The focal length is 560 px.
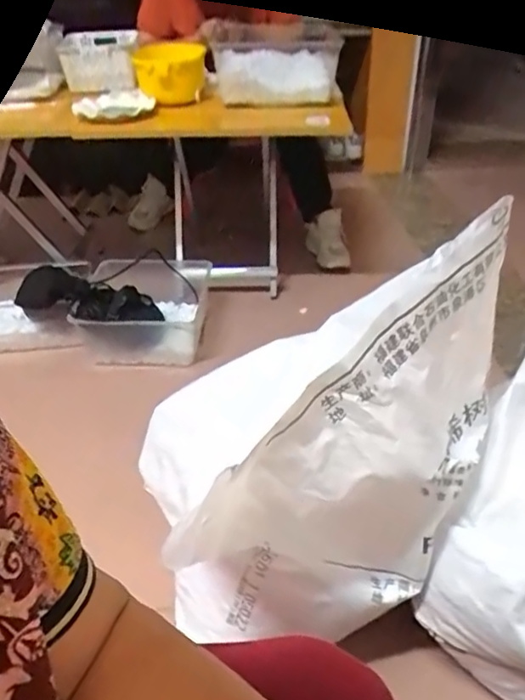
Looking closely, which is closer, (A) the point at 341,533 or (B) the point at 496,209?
(B) the point at 496,209

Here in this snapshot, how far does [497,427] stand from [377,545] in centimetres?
19.9

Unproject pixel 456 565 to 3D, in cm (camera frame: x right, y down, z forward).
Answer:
(22.5, 24.9, 64.7)

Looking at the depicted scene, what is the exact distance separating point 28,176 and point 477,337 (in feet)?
4.853

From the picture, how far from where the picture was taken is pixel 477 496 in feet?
2.120

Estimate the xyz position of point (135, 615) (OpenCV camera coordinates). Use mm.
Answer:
(-72, 150, 316)

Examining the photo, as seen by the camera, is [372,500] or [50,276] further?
[50,276]

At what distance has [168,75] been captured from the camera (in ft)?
4.103

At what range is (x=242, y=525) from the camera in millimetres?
527

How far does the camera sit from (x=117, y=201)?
203.5 centimetres

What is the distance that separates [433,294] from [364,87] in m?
1.799

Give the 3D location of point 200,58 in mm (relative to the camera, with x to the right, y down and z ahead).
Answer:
(-150, -699, 1340)

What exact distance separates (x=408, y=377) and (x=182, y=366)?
92.6 centimetres

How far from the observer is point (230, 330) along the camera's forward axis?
1.849 m

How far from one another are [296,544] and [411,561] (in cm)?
13.7

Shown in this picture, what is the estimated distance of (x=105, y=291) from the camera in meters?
1.369

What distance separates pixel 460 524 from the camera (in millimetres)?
659

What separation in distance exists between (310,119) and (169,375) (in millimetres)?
676

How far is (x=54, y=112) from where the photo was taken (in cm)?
137.4

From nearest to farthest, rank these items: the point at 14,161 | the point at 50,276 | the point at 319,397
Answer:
1. the point at 319,397
2. the point at 50,276
3. the point at 14,161

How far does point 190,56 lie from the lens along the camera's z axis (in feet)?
4.161

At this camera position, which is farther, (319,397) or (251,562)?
(251,562)

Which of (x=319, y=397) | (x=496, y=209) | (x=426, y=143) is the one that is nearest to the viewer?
(x=319, y=397)
